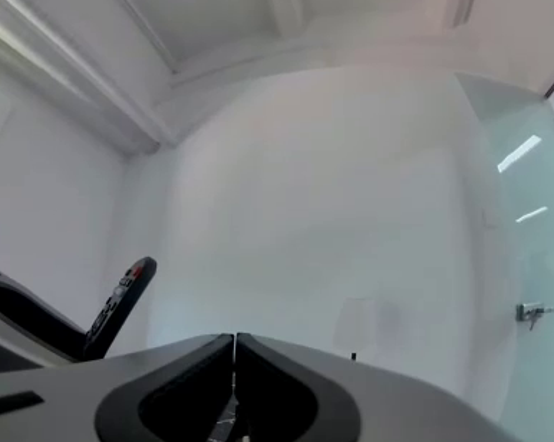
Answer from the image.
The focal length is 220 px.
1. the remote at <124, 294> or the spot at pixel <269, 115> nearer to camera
The remote at <124, 294>.
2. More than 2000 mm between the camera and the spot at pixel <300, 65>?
No.
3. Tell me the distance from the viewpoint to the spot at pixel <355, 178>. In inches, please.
40.1 in.
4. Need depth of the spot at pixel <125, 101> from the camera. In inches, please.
39.3 in.
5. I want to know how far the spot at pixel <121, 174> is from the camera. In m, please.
1.406 m.
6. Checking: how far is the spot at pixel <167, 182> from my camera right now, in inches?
50.4 in.
